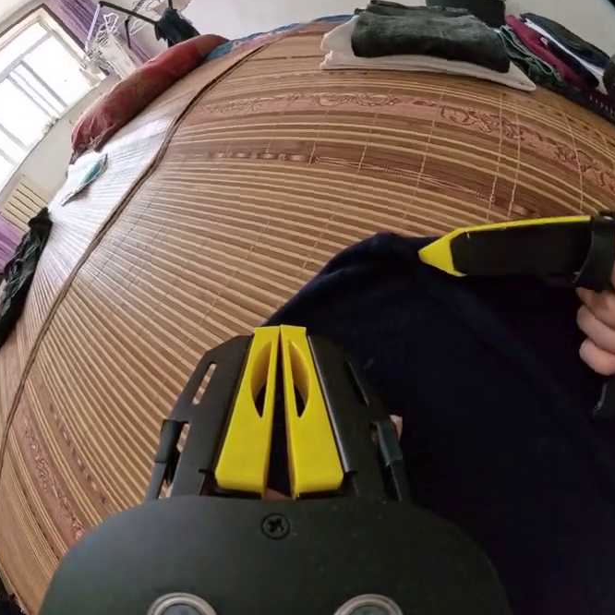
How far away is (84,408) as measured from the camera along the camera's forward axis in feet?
0.924

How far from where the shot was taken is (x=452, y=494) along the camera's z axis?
15.6 centimetres

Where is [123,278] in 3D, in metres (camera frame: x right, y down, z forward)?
(-0.306, -0.055, 0.366)

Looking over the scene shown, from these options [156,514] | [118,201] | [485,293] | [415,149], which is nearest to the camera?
[156,514]

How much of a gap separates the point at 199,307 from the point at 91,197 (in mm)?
734

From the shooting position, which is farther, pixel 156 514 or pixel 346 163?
pixel 346 163

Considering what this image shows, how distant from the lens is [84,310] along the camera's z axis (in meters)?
0.369

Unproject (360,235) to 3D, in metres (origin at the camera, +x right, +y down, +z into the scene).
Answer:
(0.059, -0.078, 0.280)

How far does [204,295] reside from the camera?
302 millimetres

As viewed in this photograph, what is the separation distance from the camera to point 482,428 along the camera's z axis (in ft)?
0.562

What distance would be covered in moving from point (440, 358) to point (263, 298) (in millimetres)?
184

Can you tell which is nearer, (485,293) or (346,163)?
(485,293)

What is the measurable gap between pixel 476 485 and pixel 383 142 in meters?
0.395

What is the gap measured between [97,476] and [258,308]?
331 mm

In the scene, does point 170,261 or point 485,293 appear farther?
point 170,261

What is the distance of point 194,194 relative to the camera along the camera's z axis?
0.398 meters

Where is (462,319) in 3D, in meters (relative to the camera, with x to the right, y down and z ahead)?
(0.137, 0.009, 0.210)

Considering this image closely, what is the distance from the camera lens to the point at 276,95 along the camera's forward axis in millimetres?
419

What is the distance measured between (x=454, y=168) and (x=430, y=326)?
20.8 cm

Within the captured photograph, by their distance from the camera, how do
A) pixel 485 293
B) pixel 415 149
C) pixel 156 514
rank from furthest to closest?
pixel 415 149, pixel 485 293, pixel 156 514

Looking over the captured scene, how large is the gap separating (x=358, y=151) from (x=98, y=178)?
0.904 metres

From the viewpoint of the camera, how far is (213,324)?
0.282 metres

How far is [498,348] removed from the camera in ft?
0.628
